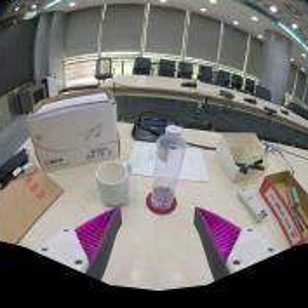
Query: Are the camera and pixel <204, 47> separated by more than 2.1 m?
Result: Yes.
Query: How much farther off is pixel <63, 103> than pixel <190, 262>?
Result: 0.19 m.
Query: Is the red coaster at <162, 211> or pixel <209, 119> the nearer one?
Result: The red coaster at <162, 211>.
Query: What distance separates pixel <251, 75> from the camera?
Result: 4.66 m.
